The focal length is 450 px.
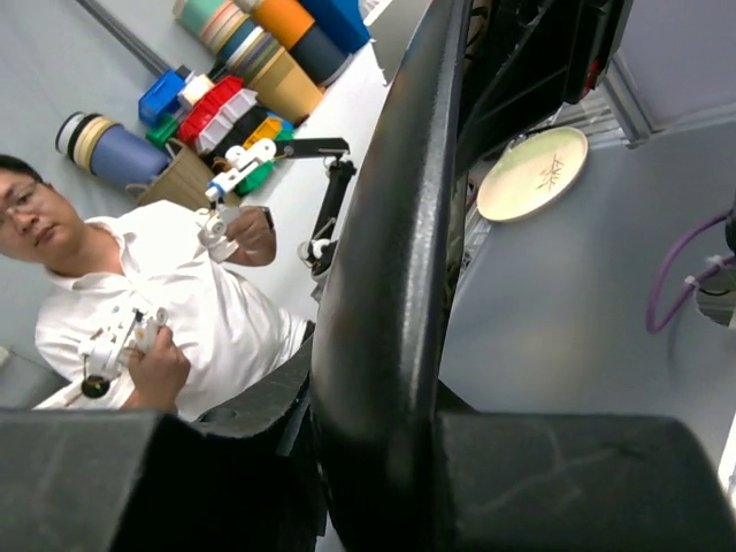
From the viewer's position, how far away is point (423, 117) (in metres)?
0.087

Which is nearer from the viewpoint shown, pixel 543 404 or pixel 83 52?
pixel 543 404

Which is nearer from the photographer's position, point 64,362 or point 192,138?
point 64,362

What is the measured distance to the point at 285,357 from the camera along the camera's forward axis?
117.9 centimetres

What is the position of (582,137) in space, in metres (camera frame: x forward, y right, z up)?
(0.748, 0.343, 0.227)

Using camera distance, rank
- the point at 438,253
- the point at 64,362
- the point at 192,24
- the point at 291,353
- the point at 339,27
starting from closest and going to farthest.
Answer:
the point at 438,253, the point at 64,362, the point at 291,353, the point at 192,24, the point at 339,27

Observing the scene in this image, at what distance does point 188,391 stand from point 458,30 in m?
1.105

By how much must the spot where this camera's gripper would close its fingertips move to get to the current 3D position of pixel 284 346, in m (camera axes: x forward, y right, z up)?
(1.033, -0.235, -0.173)

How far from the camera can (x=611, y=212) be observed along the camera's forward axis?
2.030 feet

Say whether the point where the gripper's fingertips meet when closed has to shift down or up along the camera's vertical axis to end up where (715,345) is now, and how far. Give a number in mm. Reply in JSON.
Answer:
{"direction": "down", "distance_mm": 49}

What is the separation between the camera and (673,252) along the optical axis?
510 mm

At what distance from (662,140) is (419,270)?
716 mm

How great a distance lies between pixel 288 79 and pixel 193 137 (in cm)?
54.2

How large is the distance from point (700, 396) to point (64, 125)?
2231mm

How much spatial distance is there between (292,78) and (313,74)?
17.0 centimetres

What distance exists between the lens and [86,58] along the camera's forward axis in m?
1.905

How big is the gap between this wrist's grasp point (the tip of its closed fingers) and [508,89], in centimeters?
11.9

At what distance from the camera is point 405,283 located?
69 mm

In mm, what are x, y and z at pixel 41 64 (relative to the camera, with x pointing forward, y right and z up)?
(1821, -1363, 850)

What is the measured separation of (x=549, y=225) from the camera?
0.690 metres

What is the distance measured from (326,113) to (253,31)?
486mm

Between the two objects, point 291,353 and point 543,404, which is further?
point 291,353

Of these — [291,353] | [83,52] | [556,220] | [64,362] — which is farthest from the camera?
[83,52]

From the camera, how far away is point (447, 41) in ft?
0.319

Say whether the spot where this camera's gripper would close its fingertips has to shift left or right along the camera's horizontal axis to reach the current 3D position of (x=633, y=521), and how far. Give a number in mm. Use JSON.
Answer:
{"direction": "right", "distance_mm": 22}

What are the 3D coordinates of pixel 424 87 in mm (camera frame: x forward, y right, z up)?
(92, 10, 38)

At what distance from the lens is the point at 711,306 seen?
0.443 m
